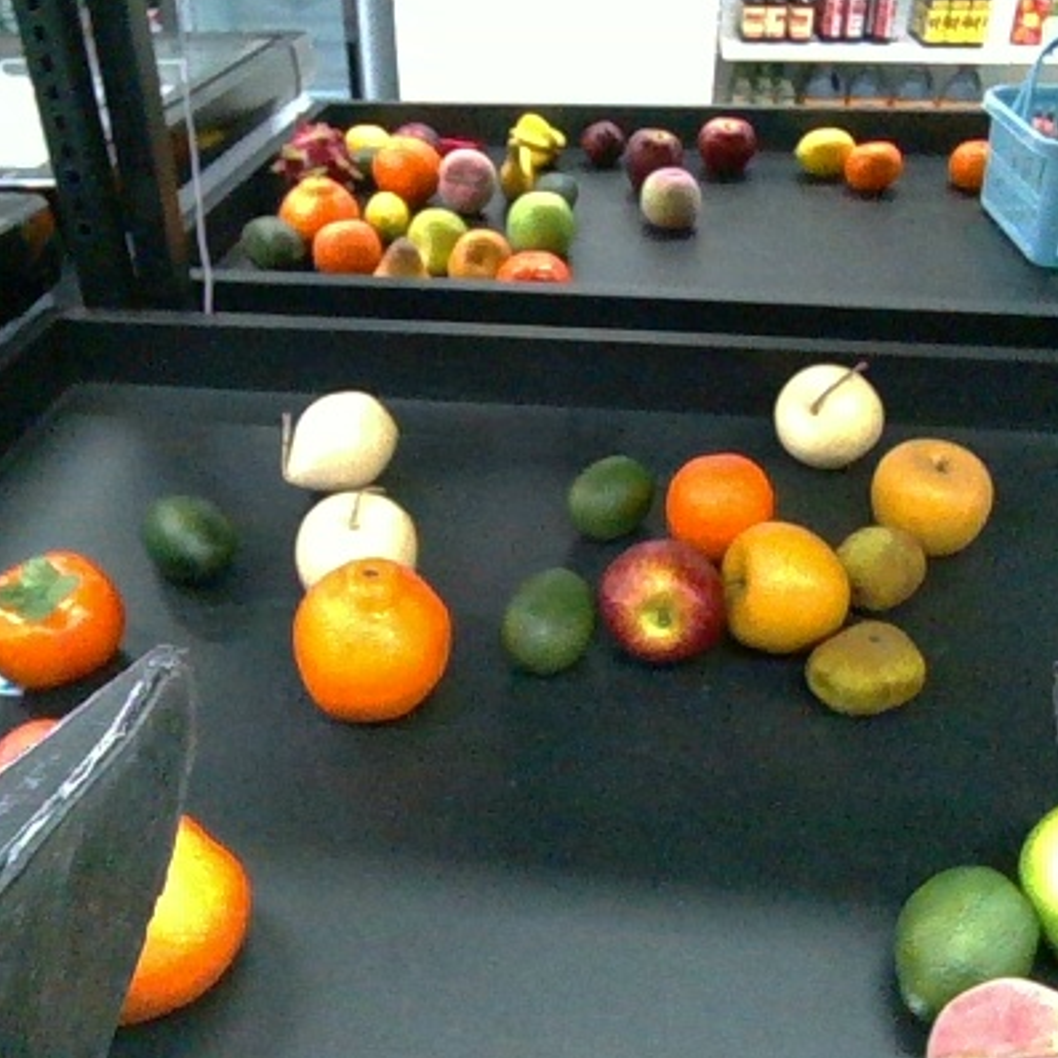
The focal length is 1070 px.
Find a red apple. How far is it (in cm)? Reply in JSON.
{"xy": [664, 590], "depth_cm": 66.2}
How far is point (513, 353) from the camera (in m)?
0.970
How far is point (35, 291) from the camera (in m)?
1.043
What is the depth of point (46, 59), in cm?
89.9
